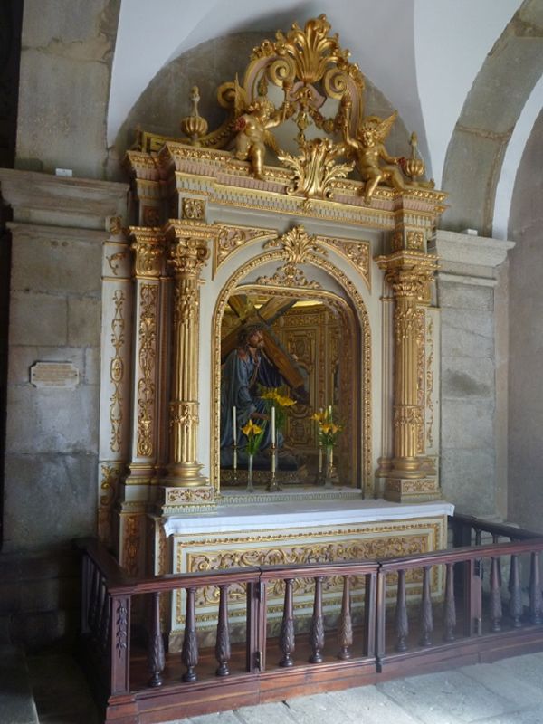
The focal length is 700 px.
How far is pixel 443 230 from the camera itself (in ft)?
18.1

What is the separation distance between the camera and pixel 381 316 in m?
5.23

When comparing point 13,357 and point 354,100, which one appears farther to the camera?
point 354,100

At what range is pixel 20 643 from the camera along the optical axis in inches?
159

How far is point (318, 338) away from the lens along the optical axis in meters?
5.50

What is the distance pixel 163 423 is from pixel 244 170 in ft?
5.82

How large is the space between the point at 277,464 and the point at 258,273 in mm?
1428

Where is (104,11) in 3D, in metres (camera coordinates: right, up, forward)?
(-1.04, 2.18, 4.34)

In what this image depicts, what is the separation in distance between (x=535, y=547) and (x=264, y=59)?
3622 millimetres

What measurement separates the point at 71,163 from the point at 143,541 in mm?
2435

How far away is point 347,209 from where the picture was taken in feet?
16.6

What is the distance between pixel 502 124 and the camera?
18.3 ft

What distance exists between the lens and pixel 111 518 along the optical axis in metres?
4.45

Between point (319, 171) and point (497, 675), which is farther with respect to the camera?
point (319, 171)

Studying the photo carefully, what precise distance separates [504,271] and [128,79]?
3.32 m

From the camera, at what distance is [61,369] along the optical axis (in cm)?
428

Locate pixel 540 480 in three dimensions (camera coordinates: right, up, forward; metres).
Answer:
(2.09, -0.92, 5.42)

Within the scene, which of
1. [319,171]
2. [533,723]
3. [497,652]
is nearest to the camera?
[533,723]

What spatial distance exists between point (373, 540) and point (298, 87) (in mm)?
3210

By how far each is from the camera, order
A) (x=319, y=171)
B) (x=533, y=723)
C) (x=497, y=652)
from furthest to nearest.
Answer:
(x=319, y=171) → (x=497, y=652) → (x=533, y=723)

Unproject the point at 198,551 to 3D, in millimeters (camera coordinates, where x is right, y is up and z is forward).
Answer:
(-435, -1133, 4172)

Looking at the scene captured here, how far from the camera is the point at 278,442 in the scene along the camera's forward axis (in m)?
5.23

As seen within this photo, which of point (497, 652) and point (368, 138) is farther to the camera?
point (368, 138)
